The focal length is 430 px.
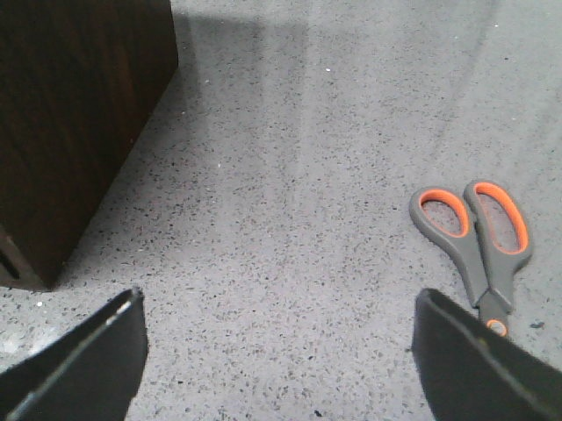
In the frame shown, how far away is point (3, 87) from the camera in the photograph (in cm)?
19.5

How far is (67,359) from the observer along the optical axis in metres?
0.08

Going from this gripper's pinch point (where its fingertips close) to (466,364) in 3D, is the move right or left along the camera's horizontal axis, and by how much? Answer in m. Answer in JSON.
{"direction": "right", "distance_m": 0.034}

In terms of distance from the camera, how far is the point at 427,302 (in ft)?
0.34

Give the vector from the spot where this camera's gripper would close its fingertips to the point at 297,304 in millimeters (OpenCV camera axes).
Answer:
(7, 31, 143)

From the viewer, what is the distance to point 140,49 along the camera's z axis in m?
0.33

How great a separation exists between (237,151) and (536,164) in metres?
0.24

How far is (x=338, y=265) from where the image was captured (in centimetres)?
27.9

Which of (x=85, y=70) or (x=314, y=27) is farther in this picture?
(x=314, y=27)

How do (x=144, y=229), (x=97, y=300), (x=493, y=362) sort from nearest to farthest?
1. (x=493, y=362)
2. (x=97, y=300)
3. (x=144, y=229)

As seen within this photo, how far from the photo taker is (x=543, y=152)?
0.36 metres

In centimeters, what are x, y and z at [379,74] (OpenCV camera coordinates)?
(9.5, -12.7, 42.9)

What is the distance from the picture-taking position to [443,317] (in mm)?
95

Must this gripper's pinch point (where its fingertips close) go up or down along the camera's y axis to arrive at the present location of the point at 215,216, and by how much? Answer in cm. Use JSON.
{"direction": "up", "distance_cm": 2.1}

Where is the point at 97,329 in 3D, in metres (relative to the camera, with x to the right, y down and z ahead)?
(-0.038, 0.026, 0.088)

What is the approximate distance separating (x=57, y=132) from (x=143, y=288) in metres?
0.10

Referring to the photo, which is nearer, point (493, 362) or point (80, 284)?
point (493, 362)

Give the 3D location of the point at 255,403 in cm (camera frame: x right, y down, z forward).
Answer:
(-1.5, 10.4, 22.2)

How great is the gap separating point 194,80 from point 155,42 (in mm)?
56

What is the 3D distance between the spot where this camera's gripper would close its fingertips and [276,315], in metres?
0.14

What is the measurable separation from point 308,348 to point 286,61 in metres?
0.30

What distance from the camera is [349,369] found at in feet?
0.77

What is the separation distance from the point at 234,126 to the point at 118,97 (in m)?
0.10

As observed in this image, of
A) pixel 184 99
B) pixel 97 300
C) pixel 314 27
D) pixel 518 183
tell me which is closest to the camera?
pixel 97 300

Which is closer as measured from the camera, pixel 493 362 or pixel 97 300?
pixel 493 362

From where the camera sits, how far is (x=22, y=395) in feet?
0.22

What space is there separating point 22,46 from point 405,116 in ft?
0.96
